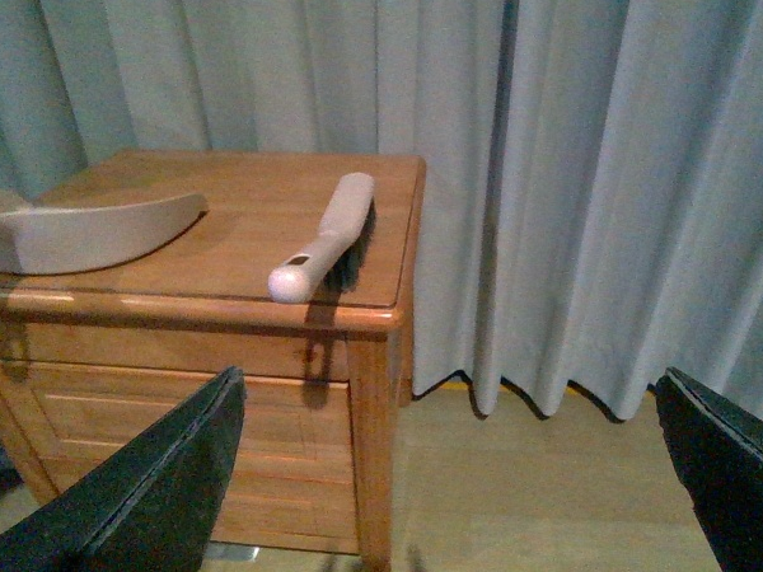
In the left-right direction, how far is the brush seen at (299, 270) from the fingers? Answer: Left: 7.4 cm
What's the approach distance from the fingertips to the brush seen at (299, 270)? Answer: About 19.4 cm
